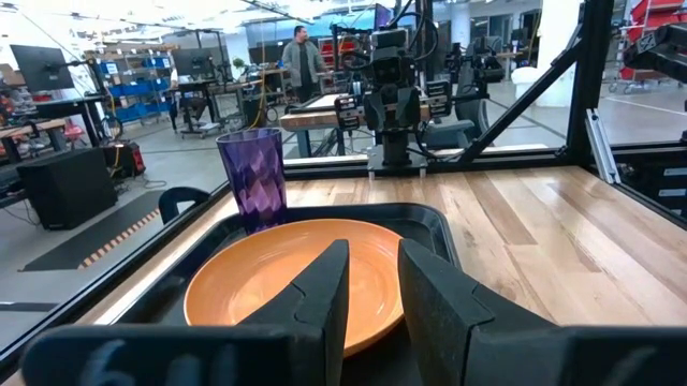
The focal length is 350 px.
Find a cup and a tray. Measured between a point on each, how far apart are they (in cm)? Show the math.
Cup: at (251, 150), depth ~ 47.2 cm
Tray: at (380, 366), depth ~ 28.8 cm
Gap in the image plane ~ 25.7 cm
Depth gap = 47.2 - 28.8 = 18.4 cm
Total distance = sqrt(gap in the image plane**2 + depth gap**2) = sqrt(25.7**2 + 18.4**2) = 31.6 cm
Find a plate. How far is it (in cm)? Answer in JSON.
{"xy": [242, 278], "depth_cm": 42.3}
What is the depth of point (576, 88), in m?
0.654
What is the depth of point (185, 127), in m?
5.860
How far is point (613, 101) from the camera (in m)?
4.637
